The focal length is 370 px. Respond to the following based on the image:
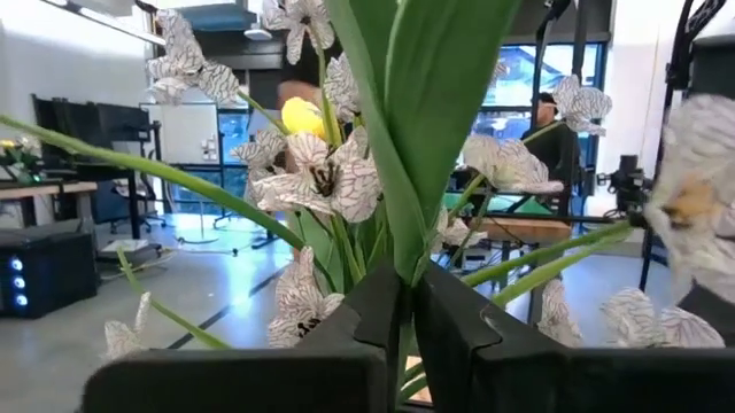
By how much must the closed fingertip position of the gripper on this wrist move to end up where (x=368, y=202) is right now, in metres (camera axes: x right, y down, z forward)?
(-0.011, -0.022, 0.010)

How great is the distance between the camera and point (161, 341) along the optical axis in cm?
219.7

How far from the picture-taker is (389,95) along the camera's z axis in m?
0.078

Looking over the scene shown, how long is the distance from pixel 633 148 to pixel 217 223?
501.5 centimetres

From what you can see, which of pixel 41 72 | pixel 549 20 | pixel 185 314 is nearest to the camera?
pixel 549 20

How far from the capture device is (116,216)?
398.7cm

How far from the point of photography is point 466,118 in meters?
0.078

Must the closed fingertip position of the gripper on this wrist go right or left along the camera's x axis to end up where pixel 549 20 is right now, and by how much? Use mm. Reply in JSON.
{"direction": "right", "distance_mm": 987}

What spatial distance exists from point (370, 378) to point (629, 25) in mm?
5333

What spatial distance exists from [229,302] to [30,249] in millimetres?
1324

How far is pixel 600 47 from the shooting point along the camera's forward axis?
4280 millimetres

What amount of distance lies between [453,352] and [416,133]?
4.5cm

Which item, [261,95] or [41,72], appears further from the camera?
[261,95]

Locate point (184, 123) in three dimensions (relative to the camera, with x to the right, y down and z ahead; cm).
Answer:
(-242.7, -113.0, 479.7)

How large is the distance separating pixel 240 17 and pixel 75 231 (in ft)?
10.078

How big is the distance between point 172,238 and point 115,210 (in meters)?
0.651

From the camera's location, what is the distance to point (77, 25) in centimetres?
402.3

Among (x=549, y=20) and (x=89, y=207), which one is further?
(x=89, y=207)

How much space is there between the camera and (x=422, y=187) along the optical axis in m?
0.087

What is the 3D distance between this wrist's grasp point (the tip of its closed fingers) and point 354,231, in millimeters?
29

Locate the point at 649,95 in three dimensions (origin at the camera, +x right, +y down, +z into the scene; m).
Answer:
(2.961, -1.221, 3.918)

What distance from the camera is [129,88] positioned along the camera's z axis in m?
4.647

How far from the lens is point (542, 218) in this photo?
1.664 metres

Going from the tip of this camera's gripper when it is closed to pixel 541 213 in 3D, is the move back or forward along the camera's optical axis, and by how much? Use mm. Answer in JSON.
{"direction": "forward", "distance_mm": 1613}

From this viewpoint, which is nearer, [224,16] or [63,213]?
[63,213]

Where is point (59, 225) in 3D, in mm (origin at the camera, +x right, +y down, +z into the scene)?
(-2428, 118, 2860)

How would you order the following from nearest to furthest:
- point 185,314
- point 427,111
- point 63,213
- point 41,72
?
point 427,111
point 185,314
point 63,213
point 41,72
